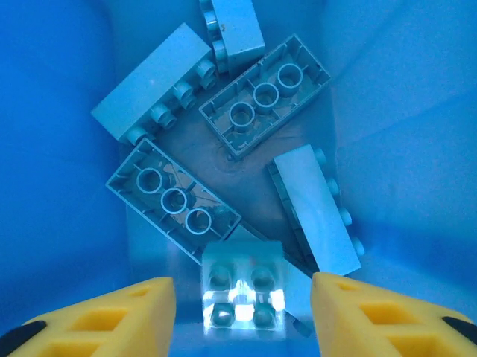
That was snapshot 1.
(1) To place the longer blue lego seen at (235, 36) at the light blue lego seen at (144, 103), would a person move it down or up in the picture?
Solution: down
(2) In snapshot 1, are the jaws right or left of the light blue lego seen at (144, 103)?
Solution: right
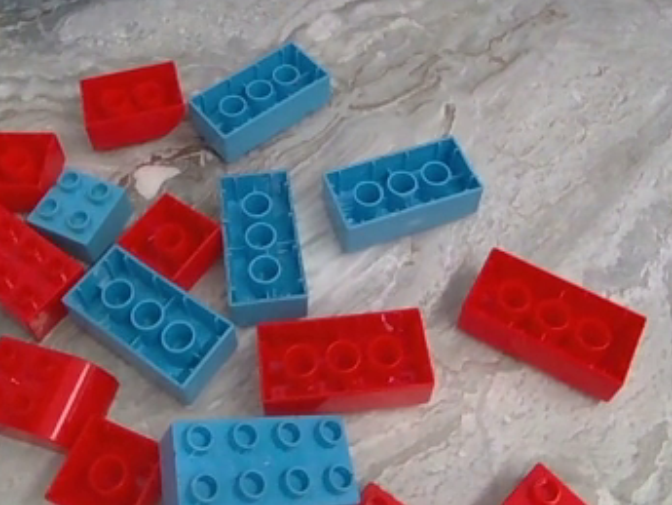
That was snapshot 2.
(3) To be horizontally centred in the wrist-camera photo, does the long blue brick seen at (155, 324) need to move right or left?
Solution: right
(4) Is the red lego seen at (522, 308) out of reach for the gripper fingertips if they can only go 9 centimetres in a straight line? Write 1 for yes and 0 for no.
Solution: 1
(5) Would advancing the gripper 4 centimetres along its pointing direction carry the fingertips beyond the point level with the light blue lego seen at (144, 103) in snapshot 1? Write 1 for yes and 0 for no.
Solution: 0
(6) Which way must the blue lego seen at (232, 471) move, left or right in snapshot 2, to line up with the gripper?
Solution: right
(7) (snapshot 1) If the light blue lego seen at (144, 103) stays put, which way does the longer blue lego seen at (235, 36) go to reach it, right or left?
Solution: left
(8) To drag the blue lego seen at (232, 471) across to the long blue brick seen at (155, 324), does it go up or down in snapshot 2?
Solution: up
